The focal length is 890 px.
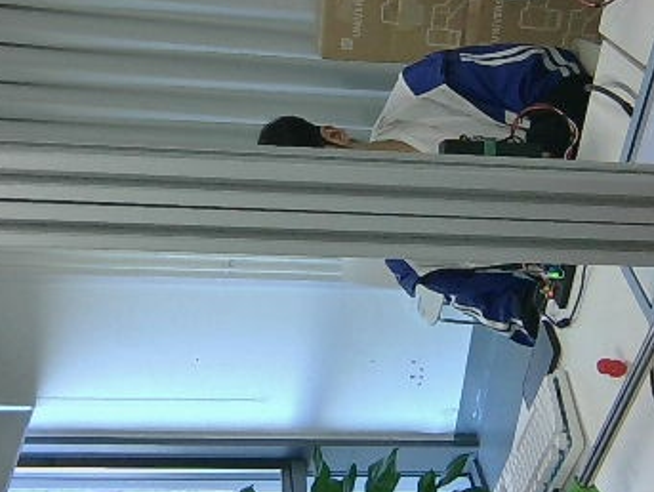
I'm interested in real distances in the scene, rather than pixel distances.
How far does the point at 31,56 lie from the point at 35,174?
3.096 meters

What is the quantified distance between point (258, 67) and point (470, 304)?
1971 mm

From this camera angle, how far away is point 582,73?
144.0 cm

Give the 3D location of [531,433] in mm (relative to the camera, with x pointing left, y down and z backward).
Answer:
(-313, 288, -1383)

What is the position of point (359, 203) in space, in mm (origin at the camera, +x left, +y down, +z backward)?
(-19, -26, -525)

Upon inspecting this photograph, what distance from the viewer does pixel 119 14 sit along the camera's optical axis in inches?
130.62

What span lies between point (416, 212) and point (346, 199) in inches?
1.72

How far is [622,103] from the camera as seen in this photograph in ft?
3.638

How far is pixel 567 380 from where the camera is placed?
51.41 inches

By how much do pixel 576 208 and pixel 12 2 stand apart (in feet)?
10.404

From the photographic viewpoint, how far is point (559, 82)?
56.76 inches

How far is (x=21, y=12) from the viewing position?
3.296 metres

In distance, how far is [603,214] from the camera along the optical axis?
1.777ft

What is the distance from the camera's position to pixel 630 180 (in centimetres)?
53.6

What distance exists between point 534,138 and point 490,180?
83.0 centimetres

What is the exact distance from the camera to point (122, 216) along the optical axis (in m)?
0.518

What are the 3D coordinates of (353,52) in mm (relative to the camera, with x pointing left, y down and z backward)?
(-90, -652, -2953)

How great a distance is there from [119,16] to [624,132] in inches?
101.88
